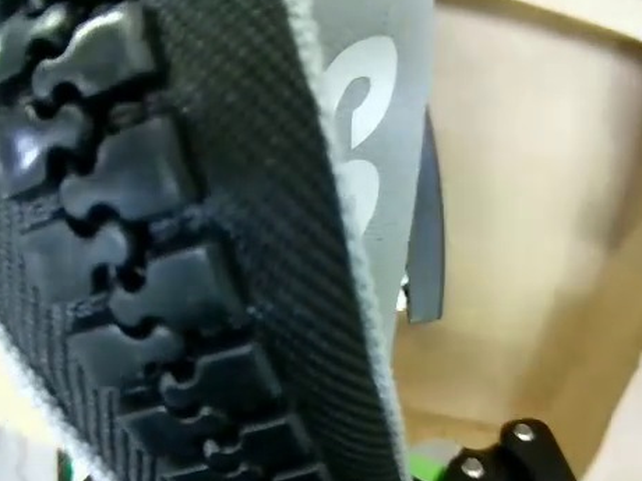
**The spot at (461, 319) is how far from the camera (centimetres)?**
27.6 centimetres.

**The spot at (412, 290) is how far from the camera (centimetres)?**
24.2 centimetres.

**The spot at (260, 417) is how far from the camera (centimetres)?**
6.1 centimetres.

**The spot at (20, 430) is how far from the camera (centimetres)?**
22.8 centimetres.

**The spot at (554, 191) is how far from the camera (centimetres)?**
24.5 centimetres.

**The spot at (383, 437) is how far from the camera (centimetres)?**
7.2 centimetres.

